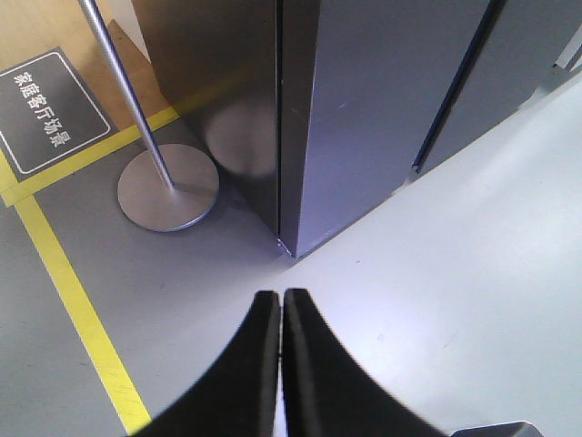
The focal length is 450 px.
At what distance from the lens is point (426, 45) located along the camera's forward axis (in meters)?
0.69

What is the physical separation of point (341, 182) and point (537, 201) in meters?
0.65

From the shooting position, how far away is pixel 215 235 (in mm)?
1175

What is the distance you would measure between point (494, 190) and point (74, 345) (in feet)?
3.74

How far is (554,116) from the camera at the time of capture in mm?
1350

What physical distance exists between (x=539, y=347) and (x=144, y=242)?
0.98 metres

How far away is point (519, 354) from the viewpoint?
1.01 meters

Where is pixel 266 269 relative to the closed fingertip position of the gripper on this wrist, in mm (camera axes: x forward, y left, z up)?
(1011, 30, -145)

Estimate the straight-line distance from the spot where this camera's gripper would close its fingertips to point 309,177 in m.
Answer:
0.67

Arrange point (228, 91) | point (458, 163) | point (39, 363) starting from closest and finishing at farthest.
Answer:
point (228, 91), point (39, 363), point (458, 163)

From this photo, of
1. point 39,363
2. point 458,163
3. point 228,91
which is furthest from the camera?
point 458,163

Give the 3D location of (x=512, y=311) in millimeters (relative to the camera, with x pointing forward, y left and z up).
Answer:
(1054, -549, -262)

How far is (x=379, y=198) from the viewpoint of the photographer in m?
1.17

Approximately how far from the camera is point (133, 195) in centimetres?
120.2

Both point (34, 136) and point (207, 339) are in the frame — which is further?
point (34, 136)

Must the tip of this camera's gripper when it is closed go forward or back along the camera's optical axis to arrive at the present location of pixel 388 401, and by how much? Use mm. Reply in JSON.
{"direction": "back", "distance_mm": 55}

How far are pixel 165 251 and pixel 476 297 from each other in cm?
77.6

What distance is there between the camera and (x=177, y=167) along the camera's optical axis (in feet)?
4.06

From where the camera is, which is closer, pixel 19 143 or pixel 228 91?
pixel 228 91

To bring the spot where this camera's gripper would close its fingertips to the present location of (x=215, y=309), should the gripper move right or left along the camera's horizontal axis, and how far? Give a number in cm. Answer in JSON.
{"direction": "left", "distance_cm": 15.2}

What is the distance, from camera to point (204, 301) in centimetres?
109.7

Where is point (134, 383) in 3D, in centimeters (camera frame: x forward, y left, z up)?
(101.1, 32.3, -41.2)

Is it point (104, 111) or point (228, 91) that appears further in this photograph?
point (104, 111)

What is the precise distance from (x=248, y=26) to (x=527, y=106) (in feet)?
3.61

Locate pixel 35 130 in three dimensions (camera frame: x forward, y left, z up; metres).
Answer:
(1.333, 0.719, 0.205)

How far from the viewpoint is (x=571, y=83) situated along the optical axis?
55.49 inches

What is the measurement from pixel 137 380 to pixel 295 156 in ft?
2.13
